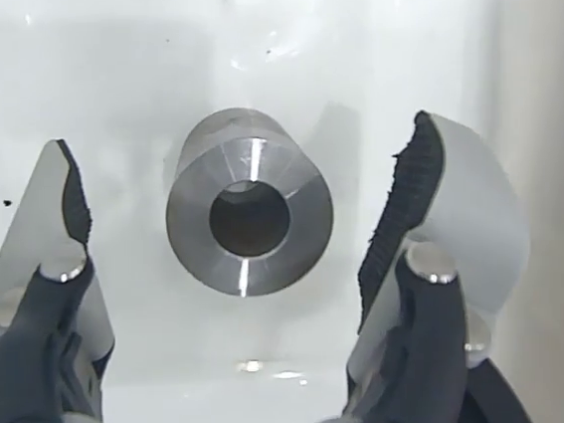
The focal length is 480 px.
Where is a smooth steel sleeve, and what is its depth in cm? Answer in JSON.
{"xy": [247, 223], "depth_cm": 10.8}
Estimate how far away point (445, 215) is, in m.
0.088
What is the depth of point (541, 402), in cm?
13.7
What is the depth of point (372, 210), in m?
0.159
